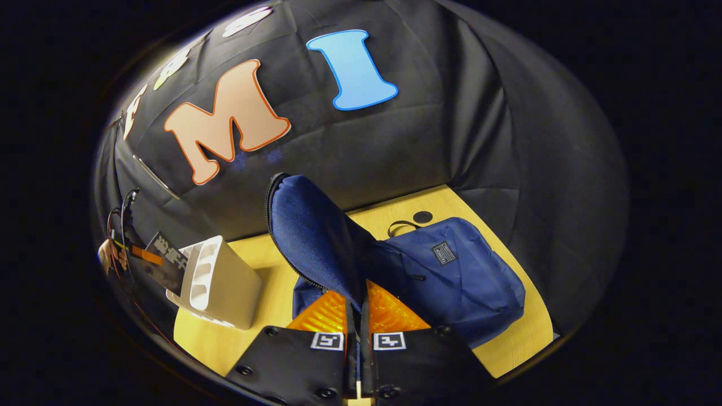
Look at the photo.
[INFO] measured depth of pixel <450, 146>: 45 cm.
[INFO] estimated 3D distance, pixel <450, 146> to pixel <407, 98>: 20 cm.
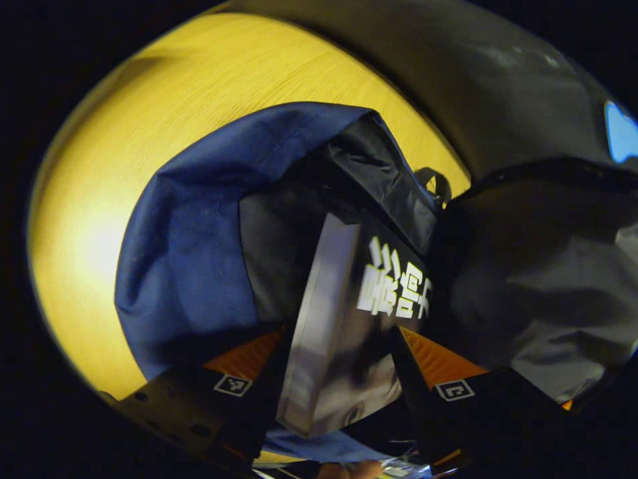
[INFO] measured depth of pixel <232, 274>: 14 cm.
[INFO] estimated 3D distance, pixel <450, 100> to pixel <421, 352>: 36 cm.
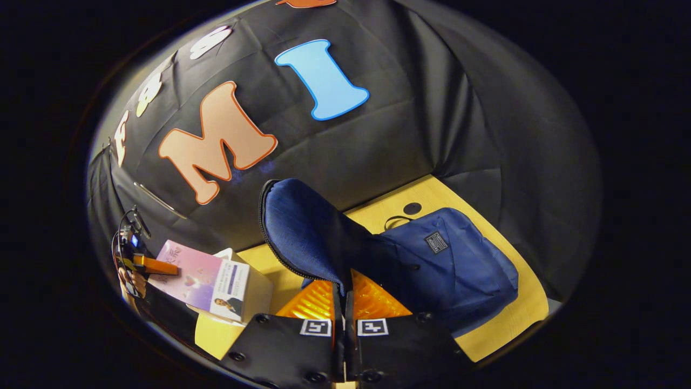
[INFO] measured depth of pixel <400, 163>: 48 cm.
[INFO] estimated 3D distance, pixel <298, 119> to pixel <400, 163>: 32 cm.
